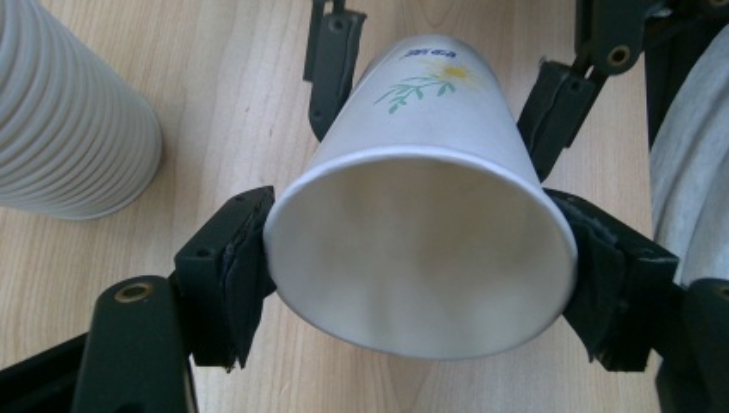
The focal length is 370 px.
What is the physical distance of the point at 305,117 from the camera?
0.193m

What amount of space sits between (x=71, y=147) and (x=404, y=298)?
0.413 feet

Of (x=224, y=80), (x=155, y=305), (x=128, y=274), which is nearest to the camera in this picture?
(x=155, y=305)

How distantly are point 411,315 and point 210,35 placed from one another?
0.185 m

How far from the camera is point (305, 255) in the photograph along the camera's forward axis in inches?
3.51

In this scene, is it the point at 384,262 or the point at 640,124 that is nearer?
the point at 384,262

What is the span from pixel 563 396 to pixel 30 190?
238mm

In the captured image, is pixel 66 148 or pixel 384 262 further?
pixel 66 148

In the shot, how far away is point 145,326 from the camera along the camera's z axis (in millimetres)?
56

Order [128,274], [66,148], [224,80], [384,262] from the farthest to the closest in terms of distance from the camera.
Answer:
[224,80], [128,274], [66,148], [384,262]

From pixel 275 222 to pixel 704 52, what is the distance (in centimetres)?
26.5

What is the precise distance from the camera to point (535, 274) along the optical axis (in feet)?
0.258

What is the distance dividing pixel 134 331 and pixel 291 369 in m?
0.128

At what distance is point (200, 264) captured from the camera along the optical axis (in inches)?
2.50

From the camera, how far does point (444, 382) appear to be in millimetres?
173

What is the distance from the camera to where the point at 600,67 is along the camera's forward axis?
98 millimetres

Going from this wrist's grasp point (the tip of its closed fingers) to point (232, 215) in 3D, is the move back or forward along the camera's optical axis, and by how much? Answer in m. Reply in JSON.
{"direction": "back", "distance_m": 0.034}

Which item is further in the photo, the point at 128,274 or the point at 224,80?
the point at 224,80

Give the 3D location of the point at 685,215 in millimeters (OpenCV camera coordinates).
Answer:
(175, 5, 201)

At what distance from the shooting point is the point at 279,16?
0.666 ft

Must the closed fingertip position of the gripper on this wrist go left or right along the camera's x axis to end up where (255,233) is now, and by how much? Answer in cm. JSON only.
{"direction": "left", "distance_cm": 3.3}

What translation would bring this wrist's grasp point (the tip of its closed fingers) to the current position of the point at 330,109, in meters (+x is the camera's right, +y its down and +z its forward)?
(-0.020, -0.036, 0.001)

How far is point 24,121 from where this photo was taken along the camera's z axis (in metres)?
0.109

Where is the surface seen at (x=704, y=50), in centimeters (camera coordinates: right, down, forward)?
(20.0, -9.1, 21.7)

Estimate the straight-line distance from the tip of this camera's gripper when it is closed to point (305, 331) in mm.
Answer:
89

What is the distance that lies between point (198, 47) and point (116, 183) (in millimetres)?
85

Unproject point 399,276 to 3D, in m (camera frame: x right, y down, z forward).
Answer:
(0.010, 0.018, 0.098)
